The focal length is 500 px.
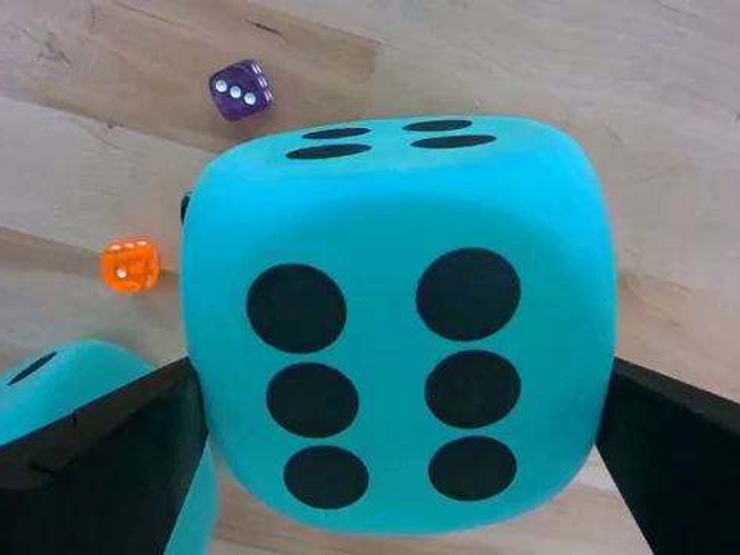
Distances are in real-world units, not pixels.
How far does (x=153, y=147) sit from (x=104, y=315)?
65 mm

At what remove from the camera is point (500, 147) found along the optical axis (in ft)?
0.293

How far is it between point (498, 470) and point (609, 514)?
0.148 m

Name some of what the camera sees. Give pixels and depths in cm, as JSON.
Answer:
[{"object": "die", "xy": [396, 318], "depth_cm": 8.6}]

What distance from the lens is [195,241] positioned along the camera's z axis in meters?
0.086

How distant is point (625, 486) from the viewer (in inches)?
3.65

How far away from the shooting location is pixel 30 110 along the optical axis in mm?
149

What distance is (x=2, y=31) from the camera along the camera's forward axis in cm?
14.1

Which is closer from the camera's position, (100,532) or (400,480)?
(100,532)

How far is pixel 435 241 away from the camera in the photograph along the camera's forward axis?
81 millimetres

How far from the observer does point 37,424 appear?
0.127 metres

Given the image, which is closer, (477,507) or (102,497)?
(102,497)

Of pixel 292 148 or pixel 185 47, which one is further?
pixel 185 47

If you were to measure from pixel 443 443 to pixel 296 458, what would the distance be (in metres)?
0.029

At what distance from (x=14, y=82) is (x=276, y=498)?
5.66 inches

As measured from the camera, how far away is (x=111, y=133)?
0.498ft

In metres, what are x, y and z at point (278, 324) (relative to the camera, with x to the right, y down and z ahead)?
(-0.016, 0.008, 0.087)

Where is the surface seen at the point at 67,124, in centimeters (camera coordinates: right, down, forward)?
(-9.4, -4.8, 15.1)
